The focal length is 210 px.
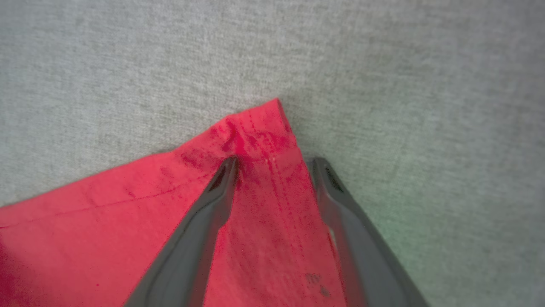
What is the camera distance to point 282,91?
0.086 meters

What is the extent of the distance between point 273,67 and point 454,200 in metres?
0.094

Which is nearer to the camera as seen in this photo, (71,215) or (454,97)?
(454,97)

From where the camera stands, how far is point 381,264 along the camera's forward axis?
5.8 centimetres

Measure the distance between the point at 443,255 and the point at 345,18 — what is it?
111 mm

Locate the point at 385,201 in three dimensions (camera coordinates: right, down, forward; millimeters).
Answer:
(49, 21, 90)

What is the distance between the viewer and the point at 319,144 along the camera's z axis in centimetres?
8.8

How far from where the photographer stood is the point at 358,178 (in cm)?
8.9

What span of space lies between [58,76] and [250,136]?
0.104 meters

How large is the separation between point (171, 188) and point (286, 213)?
0.057 meters

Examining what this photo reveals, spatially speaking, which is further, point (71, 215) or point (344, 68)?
point (71, 215)

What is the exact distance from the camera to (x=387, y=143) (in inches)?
3.33

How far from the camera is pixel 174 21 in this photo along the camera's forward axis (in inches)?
3.41

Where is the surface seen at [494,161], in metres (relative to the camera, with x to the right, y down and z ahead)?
(0.090, 0.004, 0.081)

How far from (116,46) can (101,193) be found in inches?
2.85

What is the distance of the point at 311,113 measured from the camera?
0.283 feet

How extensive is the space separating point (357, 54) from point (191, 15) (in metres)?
0.069

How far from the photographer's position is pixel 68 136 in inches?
4.15

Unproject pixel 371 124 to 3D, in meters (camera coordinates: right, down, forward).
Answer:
(0.040, -0.011, 0.084)

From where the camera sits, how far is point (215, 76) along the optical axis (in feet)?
0.290
